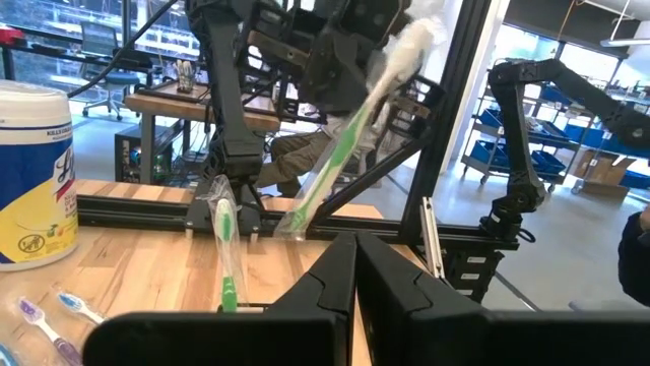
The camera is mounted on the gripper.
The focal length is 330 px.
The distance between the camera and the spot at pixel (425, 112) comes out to 30.1 centimeters.
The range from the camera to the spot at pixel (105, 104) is 376.1 centimeters.
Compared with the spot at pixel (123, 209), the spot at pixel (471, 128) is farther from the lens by 423.8 centimeters.
